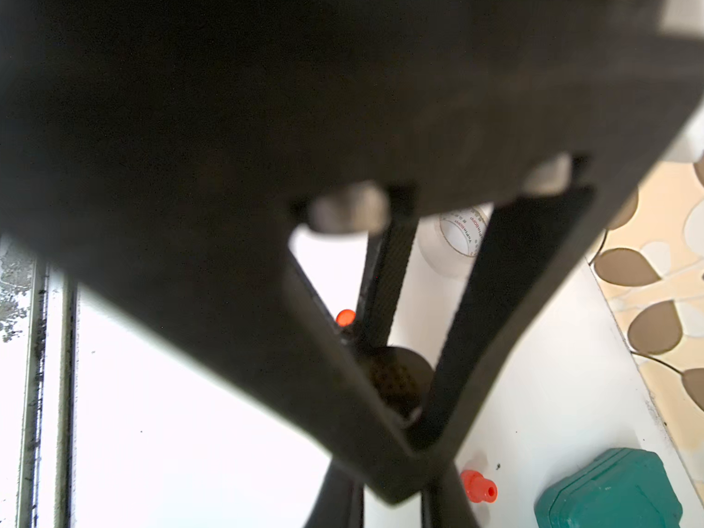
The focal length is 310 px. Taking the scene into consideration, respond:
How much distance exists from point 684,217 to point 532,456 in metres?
0.409

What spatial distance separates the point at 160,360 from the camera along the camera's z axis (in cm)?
29.7

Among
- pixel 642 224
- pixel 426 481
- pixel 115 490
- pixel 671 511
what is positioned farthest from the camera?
pixel 642 224

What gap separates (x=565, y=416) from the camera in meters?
0.397

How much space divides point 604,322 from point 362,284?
610 millimetres

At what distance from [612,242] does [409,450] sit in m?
0.642

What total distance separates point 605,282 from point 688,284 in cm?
11.5

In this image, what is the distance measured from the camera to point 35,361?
0.902 ft

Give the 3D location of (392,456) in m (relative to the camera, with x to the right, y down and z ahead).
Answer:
(0.008, 0.036, 0.062)

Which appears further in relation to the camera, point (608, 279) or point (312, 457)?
point (608, 279)

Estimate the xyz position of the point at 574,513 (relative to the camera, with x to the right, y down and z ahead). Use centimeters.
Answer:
(22.9, 24.0, 29.7)

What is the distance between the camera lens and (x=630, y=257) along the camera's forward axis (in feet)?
1.580

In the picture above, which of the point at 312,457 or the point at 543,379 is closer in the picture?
the point at 312,457

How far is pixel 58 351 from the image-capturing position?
0.924ft

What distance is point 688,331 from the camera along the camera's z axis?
0.423 meters

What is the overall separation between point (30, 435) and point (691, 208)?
77.8cm

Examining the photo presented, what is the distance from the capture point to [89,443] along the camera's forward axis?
26.6 centimetres

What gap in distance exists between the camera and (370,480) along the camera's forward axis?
0.204 feet

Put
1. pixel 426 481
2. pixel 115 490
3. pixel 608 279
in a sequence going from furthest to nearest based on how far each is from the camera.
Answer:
pixel 608 279 > pixel 115 490 > pixel 426 481

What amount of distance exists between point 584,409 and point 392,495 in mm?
496

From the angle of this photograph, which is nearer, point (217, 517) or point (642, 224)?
point (217, 517)

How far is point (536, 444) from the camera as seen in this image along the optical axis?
14.50 inches

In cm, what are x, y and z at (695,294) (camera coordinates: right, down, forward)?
(52.6, 4.4, 41.0)
